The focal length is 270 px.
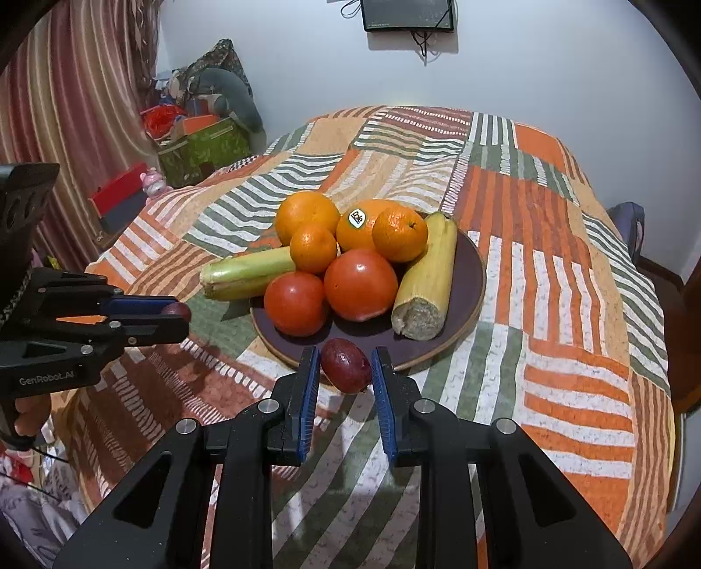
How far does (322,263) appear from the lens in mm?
186

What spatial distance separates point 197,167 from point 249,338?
1441 millimetres

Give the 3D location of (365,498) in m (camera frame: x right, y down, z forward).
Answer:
(0.012, 0.103, 0.105)

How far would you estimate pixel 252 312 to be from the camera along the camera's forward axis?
0.206 m

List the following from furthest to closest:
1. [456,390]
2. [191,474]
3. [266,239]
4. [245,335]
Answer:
[266,239] → [245,335] → [456,390] → [191,474]

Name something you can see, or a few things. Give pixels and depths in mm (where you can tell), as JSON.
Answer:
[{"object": "green box", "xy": [202, 149], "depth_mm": 1180}, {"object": "curtain", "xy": [66, 110]}, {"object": "dark purple plate", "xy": [471, 280], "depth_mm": 186}]

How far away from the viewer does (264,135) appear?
1450 mm

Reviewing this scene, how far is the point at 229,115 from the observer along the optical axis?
1.251m

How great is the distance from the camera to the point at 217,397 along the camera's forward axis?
16.0cm

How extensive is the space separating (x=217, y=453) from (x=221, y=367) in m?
0.127

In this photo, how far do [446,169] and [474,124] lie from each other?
0.849 ft

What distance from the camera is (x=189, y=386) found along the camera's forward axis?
16.7cm

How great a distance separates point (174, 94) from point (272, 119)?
2.347ft

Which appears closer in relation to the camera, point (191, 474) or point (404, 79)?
point (191, 474)

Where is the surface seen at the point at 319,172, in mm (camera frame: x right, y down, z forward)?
(-38, -198, 422)

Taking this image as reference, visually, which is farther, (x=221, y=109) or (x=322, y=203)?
(x=221, y=109)

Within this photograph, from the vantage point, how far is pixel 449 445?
6.0 centimetres

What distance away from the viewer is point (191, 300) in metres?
0.246
